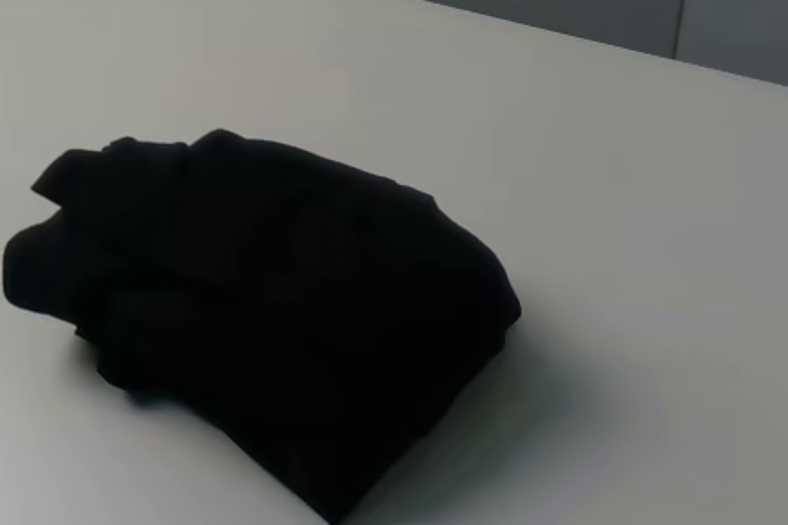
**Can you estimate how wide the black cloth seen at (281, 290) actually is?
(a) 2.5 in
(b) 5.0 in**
(b)

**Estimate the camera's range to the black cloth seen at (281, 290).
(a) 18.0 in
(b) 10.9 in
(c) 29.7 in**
(a)

